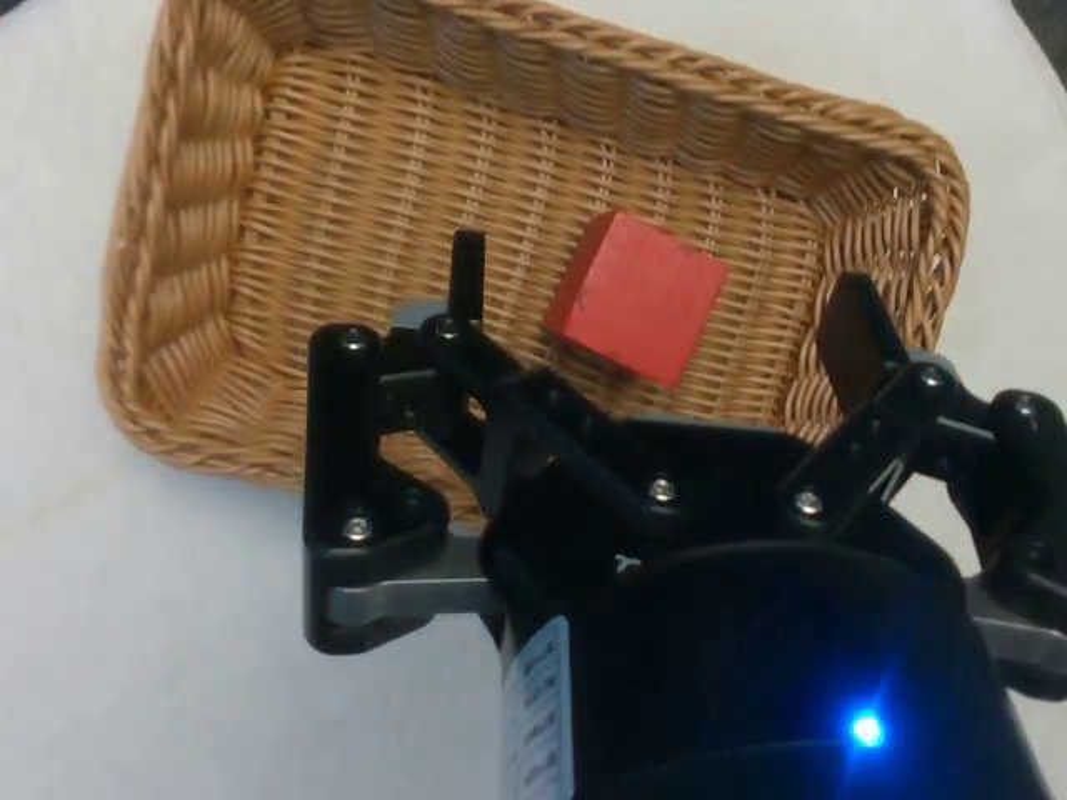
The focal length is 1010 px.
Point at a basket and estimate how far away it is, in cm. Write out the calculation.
Pixel: (320, 140)
Endpoints: (110, 244), (962, 244)
Size in the image = 962 − 110 = 852 px
True size ≈ 31.0 cm
Distance = focal length × true size / size in the image = 1010 × 31.0 / 852 = 36.7 cm
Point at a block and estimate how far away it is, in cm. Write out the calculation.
Pixel: (636, 299)
Endpoints: (570, 264), (702, 325)
Size in the image = √((702 − 570)² + (325 − 264)²) = 145 px
True size ≈ 5.8 cm
Distance = focal length × true size / size in the image = 1010 × 5.8 / 145 = 40.4 cm
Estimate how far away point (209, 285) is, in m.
0.394
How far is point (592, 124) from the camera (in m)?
0.410
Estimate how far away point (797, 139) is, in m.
0.387
